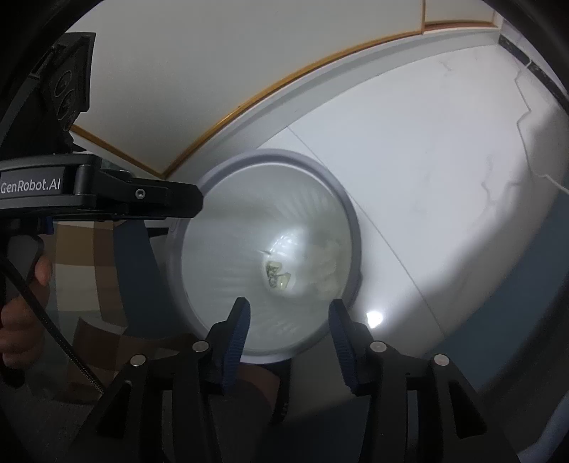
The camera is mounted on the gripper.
What's the distance between the surface at <267, 128> and the surface at <233, 284>?
33.6cm.
If I'm looking through this camera, how far away is the surface at <267, 128>?
42.6cm.
Please report the distance between the lens and the surface at <433, 309>.
31.9cm.
Say how far the surface at <378, 217> is from the surface at <326, 77>.
32.2cm.
Distance of the surface at <477, 248> from the lens?
30.3cm.
Give me the depth of the surface at <233, 284>.
30.3cm.
Tell me the distance from the viewpoint to the surface at <378, 217>.
37.4cm.
